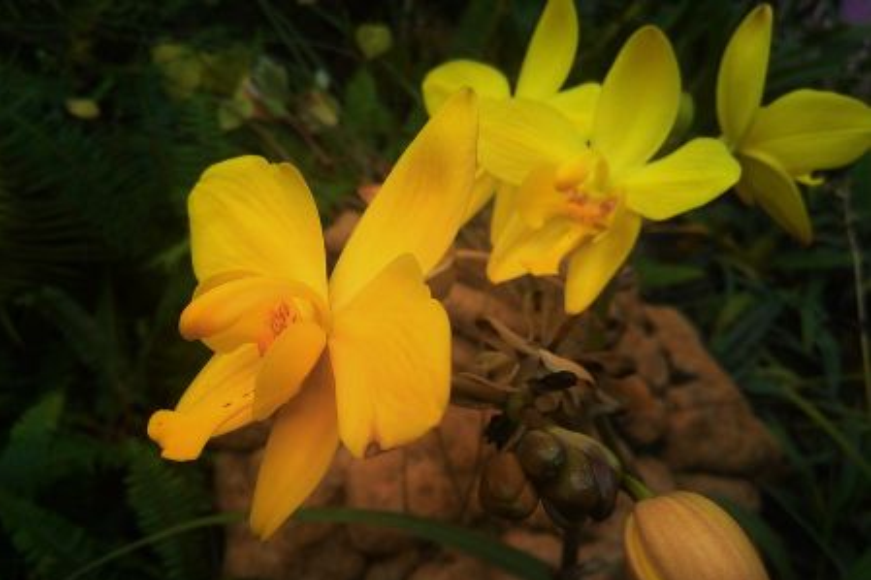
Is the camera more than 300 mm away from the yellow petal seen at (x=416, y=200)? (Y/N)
N
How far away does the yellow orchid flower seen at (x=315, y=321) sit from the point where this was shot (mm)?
157 mm
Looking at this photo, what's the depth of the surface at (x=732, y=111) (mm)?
191 mm
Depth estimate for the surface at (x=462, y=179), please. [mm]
154 mm
